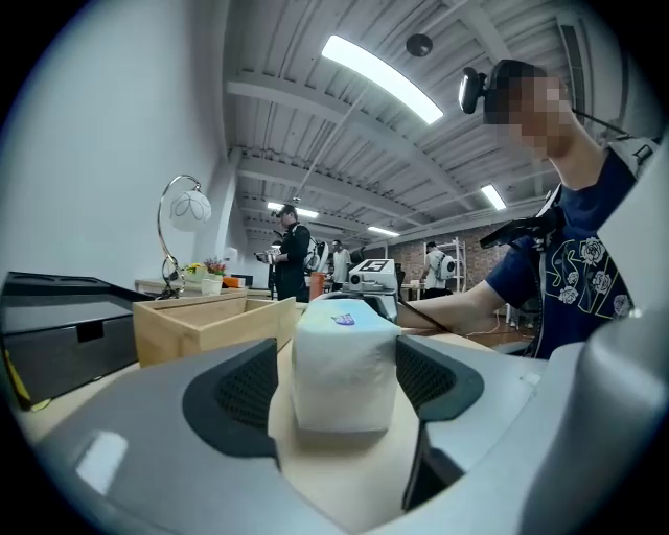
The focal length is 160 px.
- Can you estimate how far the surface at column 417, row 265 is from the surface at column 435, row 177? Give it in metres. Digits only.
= 2.88
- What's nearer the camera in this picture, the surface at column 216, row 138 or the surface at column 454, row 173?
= surface at column 216, row 138
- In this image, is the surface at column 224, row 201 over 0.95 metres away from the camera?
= Yes.
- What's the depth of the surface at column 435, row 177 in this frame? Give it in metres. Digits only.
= 2.40
